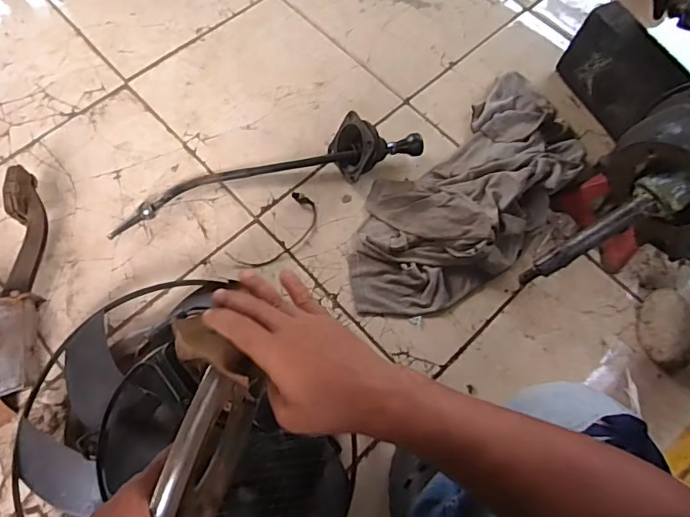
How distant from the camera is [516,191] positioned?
0.926 meters

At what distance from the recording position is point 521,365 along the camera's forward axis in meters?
0.866

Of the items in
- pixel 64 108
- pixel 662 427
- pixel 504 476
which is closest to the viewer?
pixel 504 476

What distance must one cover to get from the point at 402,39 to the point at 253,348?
898mm

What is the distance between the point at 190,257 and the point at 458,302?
462 mm

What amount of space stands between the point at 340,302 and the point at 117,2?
78.6 centimetres

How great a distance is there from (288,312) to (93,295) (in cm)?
54.8

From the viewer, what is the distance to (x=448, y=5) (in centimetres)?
112.4

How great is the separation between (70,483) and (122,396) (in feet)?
0.413

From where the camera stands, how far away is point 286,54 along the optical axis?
1027mm

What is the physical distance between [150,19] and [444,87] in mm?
628

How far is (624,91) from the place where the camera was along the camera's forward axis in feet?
3.319

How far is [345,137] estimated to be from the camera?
0.930m

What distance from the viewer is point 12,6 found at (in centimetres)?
95.5

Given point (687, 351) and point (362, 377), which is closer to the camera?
point (362, 377)

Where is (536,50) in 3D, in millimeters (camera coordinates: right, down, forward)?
(400, -445, 1123)

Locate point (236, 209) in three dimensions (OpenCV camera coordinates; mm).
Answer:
(-201, -89, 897)

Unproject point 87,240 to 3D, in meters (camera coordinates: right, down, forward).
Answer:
(-0.451, -0.031, 0.833)

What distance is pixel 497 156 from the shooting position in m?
0.971

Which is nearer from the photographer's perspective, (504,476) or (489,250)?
(504,476)

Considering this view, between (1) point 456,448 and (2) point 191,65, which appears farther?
(2) point 191,65

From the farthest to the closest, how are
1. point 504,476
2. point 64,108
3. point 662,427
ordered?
point 64,108
point 662,427
point 504,476

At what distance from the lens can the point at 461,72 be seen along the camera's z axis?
106.5 centimetres
